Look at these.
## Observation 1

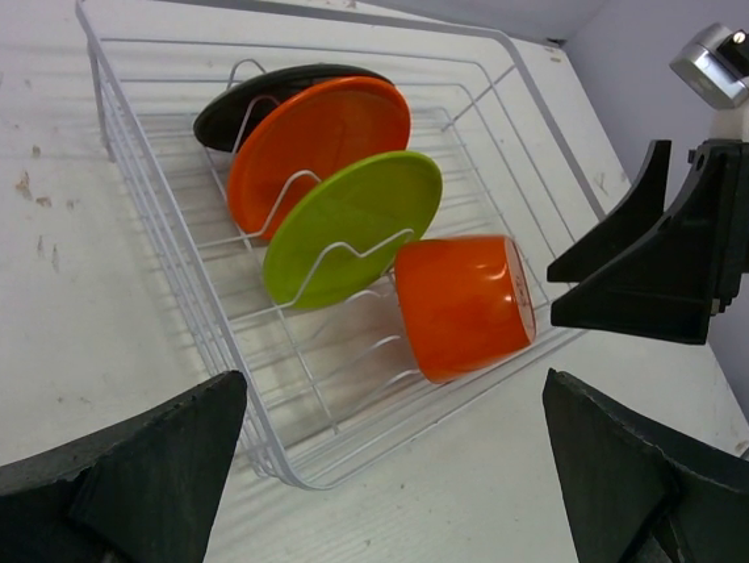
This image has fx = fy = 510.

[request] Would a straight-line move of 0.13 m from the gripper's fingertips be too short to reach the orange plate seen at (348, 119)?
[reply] Yes
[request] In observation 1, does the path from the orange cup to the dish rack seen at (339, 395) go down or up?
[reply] Down
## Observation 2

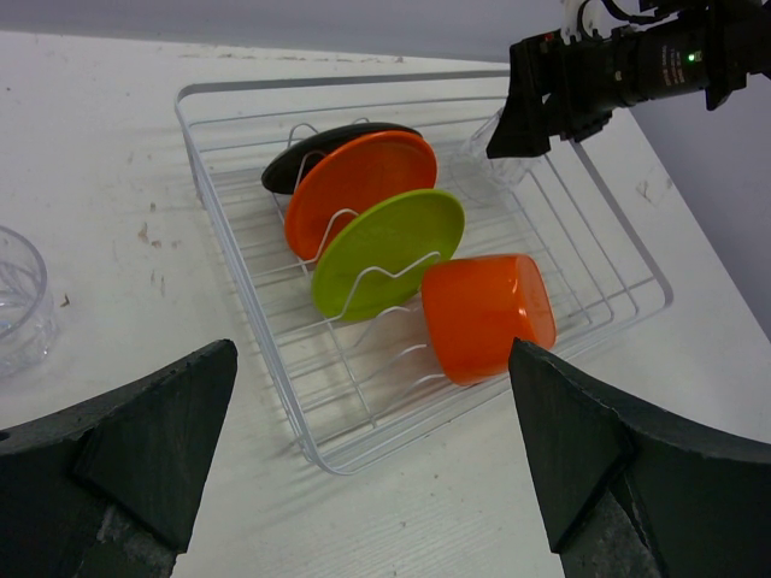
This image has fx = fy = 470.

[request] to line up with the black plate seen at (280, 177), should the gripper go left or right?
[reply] Left
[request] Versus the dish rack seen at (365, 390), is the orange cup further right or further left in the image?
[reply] Right
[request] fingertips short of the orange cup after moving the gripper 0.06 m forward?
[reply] Yes
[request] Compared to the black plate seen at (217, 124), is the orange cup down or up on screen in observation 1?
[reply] Down
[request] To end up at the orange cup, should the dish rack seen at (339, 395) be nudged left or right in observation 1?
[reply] Right
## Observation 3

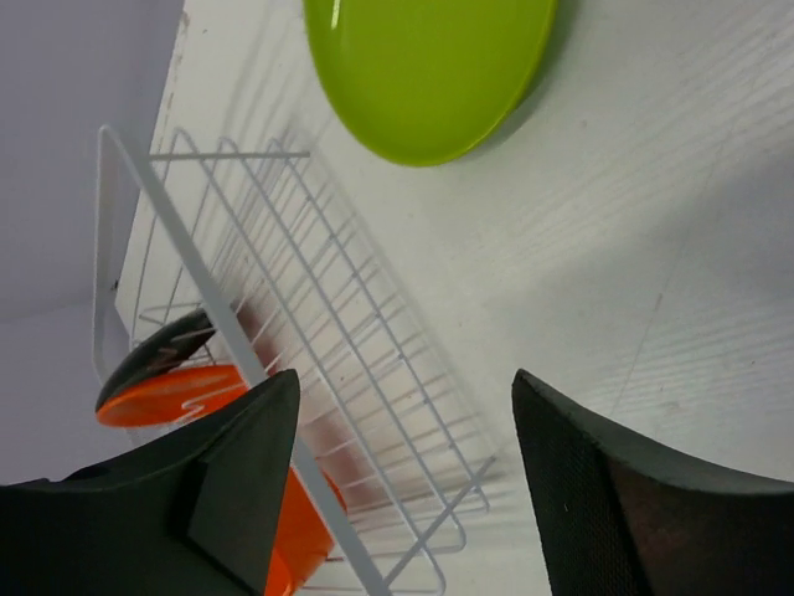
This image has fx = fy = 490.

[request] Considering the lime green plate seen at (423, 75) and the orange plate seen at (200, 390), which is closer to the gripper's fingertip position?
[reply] The lime green plate
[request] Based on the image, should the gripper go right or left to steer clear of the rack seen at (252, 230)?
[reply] Right
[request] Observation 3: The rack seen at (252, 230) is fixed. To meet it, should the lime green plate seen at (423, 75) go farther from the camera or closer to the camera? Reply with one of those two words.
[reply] Farther
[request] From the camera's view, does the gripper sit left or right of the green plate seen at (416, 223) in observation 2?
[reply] Left
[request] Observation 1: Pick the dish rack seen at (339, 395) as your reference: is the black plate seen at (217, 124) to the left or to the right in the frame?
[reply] Left
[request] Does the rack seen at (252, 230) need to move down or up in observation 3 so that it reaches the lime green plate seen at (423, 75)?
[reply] Up
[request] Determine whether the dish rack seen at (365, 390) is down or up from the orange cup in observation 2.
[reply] Down
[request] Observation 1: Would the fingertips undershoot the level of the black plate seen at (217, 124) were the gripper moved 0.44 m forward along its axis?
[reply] No
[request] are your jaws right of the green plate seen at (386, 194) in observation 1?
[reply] Yes
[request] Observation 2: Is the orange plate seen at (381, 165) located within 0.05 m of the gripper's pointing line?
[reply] No
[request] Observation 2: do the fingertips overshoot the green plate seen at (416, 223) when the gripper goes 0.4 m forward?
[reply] Yes
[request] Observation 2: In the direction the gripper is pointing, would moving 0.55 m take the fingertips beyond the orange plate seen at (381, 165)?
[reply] Yes
